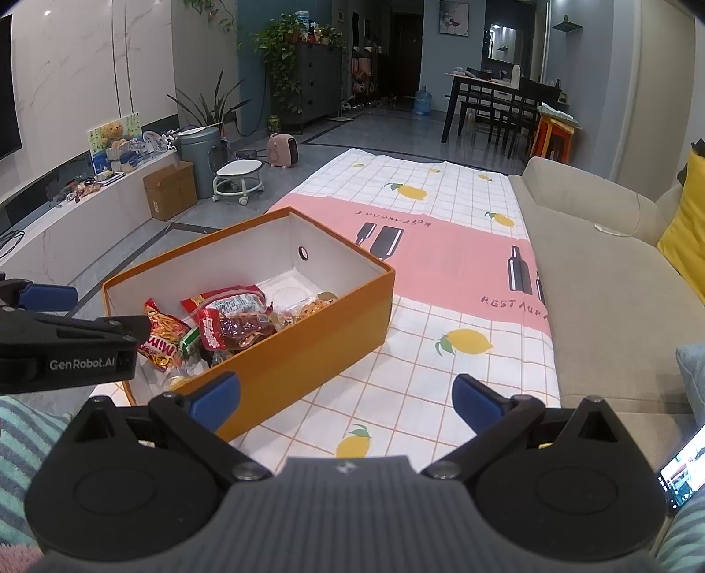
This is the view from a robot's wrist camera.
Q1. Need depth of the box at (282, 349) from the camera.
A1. About 295 millimetres.

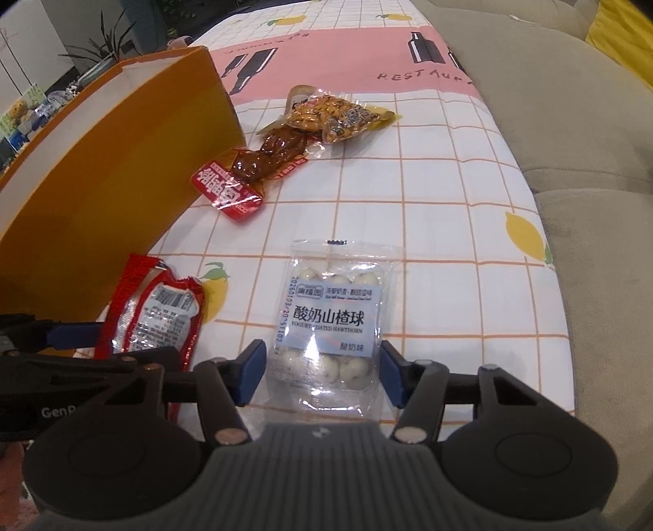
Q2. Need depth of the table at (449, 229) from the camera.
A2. About 198 millimetres.

